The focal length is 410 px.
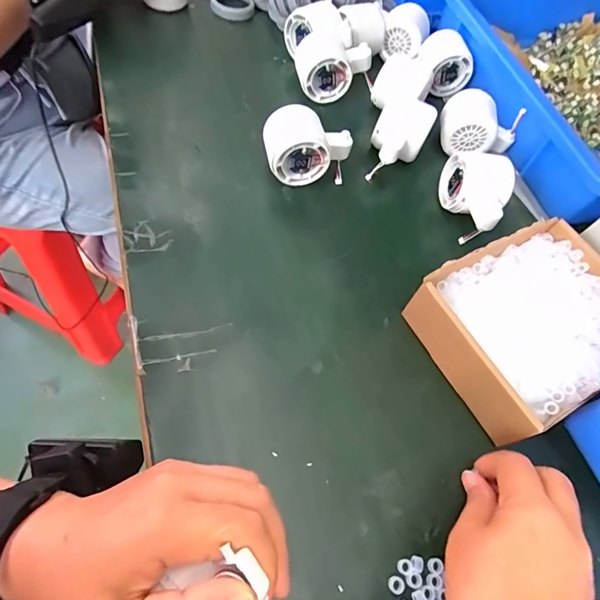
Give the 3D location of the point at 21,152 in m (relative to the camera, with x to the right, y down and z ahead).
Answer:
(-0.376, -0.198, 0.556)

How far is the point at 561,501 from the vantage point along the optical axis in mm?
237

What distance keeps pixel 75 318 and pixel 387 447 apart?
780 mm

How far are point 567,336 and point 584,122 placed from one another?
351 millimetres

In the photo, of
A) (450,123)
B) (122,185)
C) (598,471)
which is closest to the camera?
(598,471)

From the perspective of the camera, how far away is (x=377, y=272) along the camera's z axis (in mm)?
390

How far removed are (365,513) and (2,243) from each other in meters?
1.033

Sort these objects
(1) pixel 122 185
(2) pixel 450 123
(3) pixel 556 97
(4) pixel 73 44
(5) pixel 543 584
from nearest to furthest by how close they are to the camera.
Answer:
(5) pixel 543 584 < (1) pixel 122 185 < (2) pixel 450 123 < (3) pixel 556 97 < (4) pixel 73 44

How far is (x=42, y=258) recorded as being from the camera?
29.71 inches

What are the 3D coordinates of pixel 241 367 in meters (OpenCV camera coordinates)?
(-0.044, 0.051, 0.313)

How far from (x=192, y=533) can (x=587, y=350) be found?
325mm

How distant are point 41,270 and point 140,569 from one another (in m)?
0.748

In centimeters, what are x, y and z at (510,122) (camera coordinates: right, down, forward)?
(24.0, -20.3, 47.2)

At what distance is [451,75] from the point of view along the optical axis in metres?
0.510

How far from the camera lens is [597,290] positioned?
35.3 cm

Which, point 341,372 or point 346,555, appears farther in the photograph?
point 341,372

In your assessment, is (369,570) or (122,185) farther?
(122,185)

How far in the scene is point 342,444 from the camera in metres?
0.298

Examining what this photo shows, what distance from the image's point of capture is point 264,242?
379 millimetres

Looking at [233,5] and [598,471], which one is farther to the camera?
[233,5]

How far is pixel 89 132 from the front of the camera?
629mm

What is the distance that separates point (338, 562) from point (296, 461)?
0.213 ft

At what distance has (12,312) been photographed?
3.366 feet
